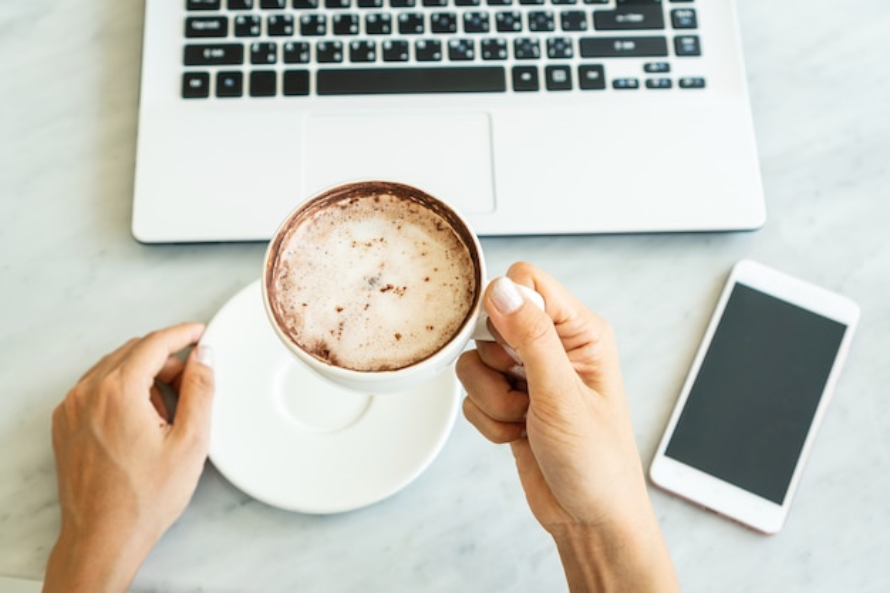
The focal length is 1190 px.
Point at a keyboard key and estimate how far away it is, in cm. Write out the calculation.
Position in the image: (411, 80)
Edges: (317, 81), (505, 78)
Apparent span = √((505 − 317)² + (81 − 78)²) = 188 px
Real span ≈ 11.1 cm
Distance = focal length × real span ÷ apparent span = 1190 × 11.1 ÷ 188 = 70.3 cm
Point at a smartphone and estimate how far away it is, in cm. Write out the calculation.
Position in the image: (755, 397)
Edges: (712, 508), (801, 280)
Apparent span = √((801 − 712)² + (508 − 280)²) = 245 px
Real span ≈ 13.8 cm
Distance = focal length × real span ÷ apparent span = 1190 × 13.8 ÷ 245 = 67.0 cm
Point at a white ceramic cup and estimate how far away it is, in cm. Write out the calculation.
Position in the image: (407, 371)
Edges: (319, 195), (435, 374)
Apparent span = √((435 − 319)² + (374 − 195)²) = 213 px
Real span ≈ 9.4 cm
Distance = focal length × real span ÷ apparent span = 1190 × 9.4 ÷ 213 = 52.5 cm
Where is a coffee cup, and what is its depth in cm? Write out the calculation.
Position in the image: (376, 286)
Edges: (265, 263), (478, 306)
Apparent span = √((478 − 265)² + (306 − 263)²) = 217 px
Real span ≈ 10.0 cm
Distance = focal length × real span ÷ apparent span = 1190 × 10.0 ÷ 217 = 54.8 cm
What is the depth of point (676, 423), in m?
0.670
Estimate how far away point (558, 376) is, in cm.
56.4
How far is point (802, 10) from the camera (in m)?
0.759
